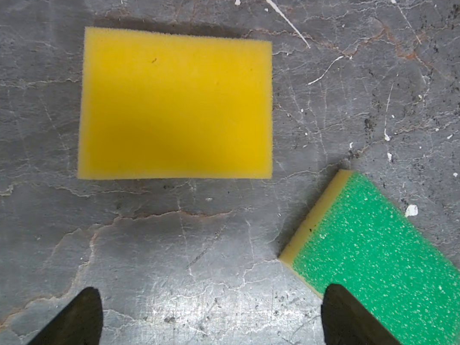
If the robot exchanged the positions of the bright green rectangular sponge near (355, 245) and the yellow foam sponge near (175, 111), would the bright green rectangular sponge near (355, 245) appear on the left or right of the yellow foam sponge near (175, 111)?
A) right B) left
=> B
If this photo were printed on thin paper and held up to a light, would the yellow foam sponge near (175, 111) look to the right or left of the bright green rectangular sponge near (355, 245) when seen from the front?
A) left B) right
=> A
